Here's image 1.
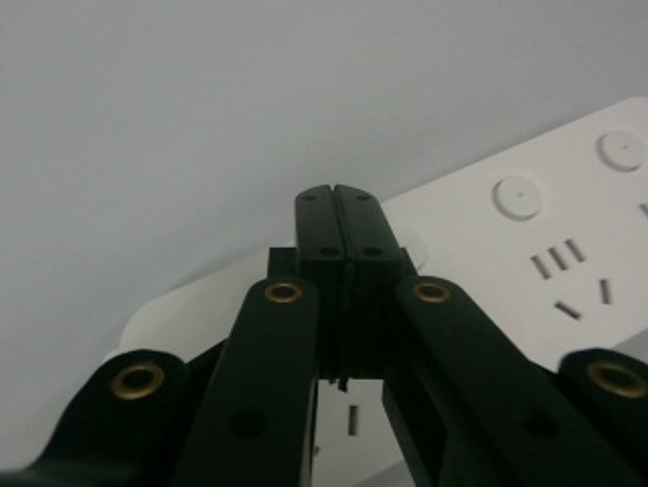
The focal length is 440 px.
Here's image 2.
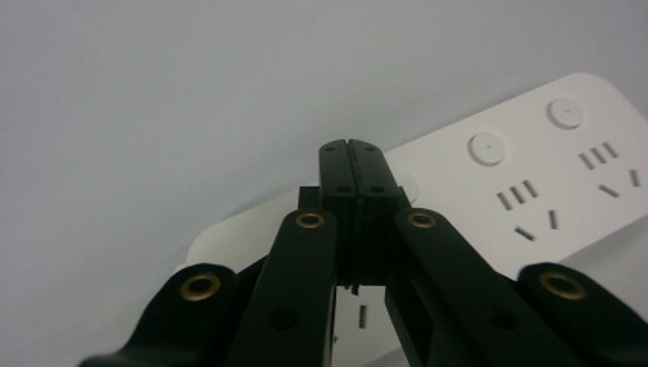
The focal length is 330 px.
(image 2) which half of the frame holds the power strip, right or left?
right
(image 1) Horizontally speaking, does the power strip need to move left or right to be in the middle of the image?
left
